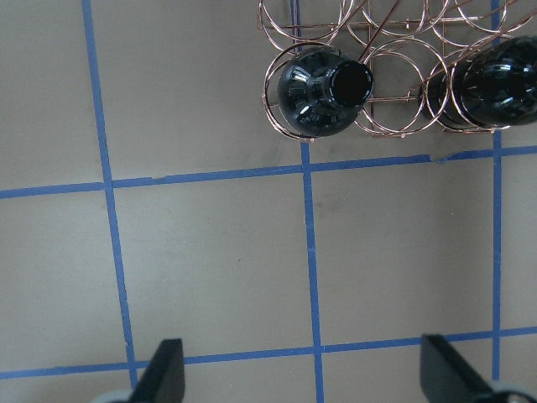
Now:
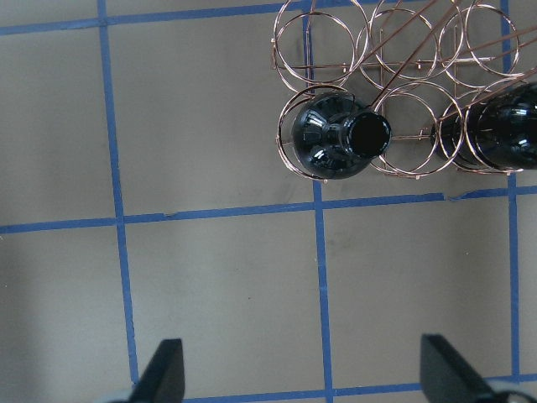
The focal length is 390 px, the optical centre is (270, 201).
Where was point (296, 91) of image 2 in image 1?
[282, 50]
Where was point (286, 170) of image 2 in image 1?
[274, 132]
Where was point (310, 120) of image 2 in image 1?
[295, 76]
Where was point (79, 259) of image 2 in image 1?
[68, 223]
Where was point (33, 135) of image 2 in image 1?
[16, 99]
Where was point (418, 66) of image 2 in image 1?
[406, 26]
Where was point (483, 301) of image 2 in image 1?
[467, 260]
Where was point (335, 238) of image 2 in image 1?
[323, 200]
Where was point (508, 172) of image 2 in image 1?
[492, 130]
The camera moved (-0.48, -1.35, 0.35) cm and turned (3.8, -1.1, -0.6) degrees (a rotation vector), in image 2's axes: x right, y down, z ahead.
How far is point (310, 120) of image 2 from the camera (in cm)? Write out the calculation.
Same point in image 1: (295, 76)
Lens distortion: small
With the camera's turn undone = (295, 76) rotated by (-3.8, 1.1, 0.6) degrees = (303, 104)
Parallax in y = 104 − 120 = -16 px
Pixels from centre = 104 − 201 = -97 px
Depth = (focal length × move down − pixels from centre × move ahead) ÷ parallax = (390 × (-1.35) − (-97) × 0.35) ÷ (-16) = (-526.5 − (-33.95)) ÷ (-16) = -492.55 ÷ (-16) = 30.8 cm
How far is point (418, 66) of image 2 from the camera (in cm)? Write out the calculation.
Same point in image 1: (406, 26)
Lens distortion: small
With the camera's turn undone = (406, 26) rotated by (-3.8, 1.1, 0.6) degrees = (412, 57)
Parallax in y = 57 − 66 = -9 px, too small to triangulate
Depth by eye ≈ 46.4 cm
